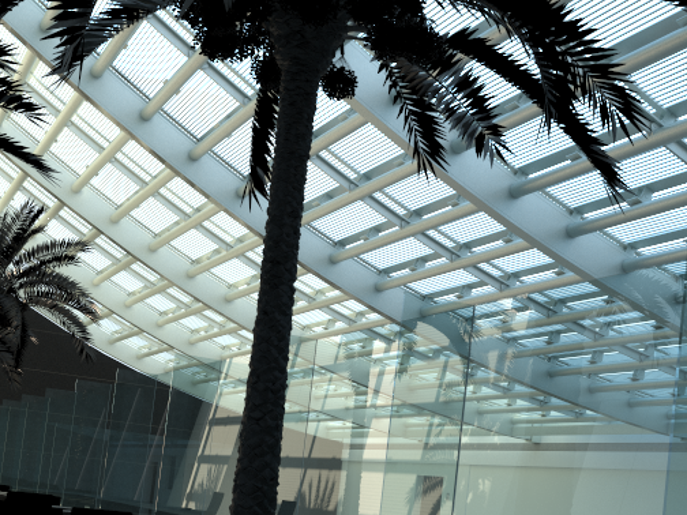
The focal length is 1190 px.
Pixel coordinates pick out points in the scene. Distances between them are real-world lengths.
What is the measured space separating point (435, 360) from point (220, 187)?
42.3 feet

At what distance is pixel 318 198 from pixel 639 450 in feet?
45.9

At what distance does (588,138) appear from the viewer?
8.89 metres

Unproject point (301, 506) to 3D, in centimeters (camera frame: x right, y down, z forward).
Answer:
(-36, 210, 997)

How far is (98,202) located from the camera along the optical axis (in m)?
25.5

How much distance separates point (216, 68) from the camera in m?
17.2

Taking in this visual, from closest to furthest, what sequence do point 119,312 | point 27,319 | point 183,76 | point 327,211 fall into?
1. point 183,76
2. point 327,211
3. point 119,312
4. point 27,319

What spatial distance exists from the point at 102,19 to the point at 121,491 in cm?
752

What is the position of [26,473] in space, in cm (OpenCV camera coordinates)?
(-604, 414, 2294)

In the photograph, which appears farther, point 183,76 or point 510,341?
point 183,76

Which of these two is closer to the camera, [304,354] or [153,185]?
[304,354]

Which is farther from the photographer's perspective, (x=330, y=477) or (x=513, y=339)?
(x=330, y=477)

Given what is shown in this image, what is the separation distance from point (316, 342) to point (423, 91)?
7.56 ft

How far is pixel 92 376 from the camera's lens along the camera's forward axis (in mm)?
37490

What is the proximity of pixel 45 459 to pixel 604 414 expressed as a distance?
1581 centimetres

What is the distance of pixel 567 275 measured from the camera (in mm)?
16825

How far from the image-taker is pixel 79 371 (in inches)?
1471

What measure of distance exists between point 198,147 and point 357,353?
417 inches

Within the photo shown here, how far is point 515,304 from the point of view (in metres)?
7.26

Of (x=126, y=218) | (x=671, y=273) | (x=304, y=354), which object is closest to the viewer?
(x=671, y=273)

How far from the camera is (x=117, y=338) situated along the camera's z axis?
119 feet

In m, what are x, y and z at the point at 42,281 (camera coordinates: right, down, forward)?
(-6.37, 0.57, 26.15)

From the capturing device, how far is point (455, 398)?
25.0ft
